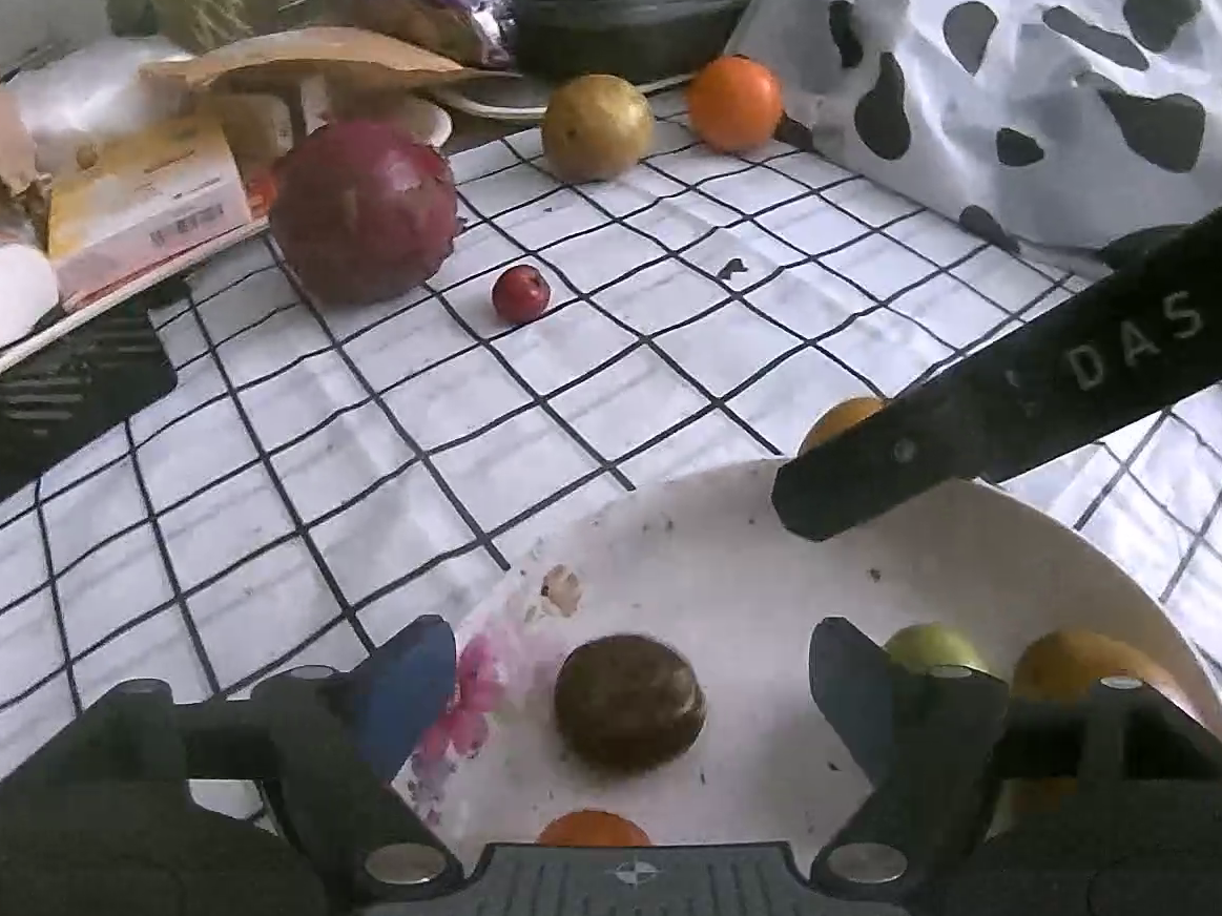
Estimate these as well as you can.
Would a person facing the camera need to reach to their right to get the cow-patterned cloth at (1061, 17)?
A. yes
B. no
B.

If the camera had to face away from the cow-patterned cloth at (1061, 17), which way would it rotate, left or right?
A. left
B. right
A.

